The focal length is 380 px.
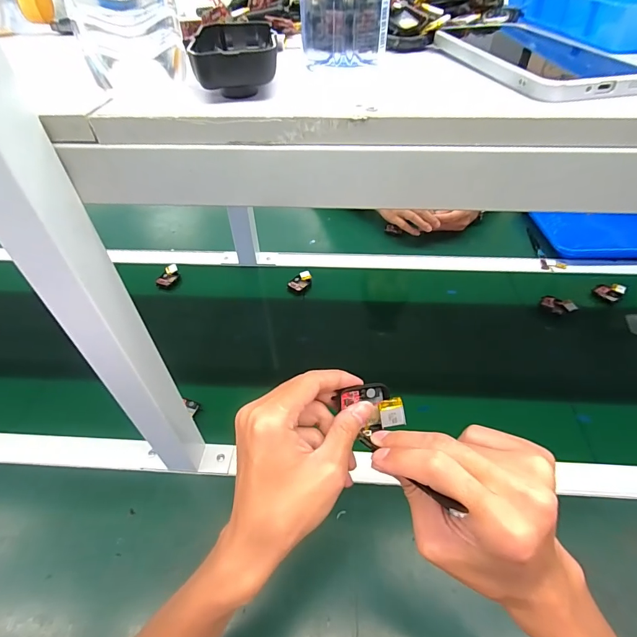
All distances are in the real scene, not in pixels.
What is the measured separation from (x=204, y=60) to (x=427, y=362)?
768 millimetres

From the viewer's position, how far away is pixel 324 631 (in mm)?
379

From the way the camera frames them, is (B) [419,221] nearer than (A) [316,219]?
Yes

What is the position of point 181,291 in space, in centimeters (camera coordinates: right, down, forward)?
(-28.2, -5.6, 77.6)

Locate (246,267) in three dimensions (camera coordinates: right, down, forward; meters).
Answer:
(-0.151, -0.108, 0.794)

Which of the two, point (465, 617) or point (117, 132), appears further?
point (465, 617)

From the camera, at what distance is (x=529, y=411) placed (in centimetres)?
71.2

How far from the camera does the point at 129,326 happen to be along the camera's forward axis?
0.32 m

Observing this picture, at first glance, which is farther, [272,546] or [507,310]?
[507,310]

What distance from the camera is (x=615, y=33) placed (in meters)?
0.30

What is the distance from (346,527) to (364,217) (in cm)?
65.1

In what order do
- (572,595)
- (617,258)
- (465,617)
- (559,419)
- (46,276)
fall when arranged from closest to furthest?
(572,595), (46,276), (465,617), (559,419), (617,258)

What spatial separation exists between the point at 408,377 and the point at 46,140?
0.80 m

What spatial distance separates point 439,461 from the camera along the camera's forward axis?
0.20m

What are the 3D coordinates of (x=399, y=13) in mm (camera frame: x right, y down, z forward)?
(72, -273, 337)

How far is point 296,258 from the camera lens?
2.611 ft

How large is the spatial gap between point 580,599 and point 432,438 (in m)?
0.14

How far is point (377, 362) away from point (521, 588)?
0.72 meters

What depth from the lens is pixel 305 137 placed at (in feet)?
0.74

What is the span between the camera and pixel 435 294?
0.85 metres

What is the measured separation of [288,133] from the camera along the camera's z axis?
0.22m

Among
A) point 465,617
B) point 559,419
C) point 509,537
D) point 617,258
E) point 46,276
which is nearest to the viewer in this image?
point 509,537

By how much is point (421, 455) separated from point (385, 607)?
1.052 ft
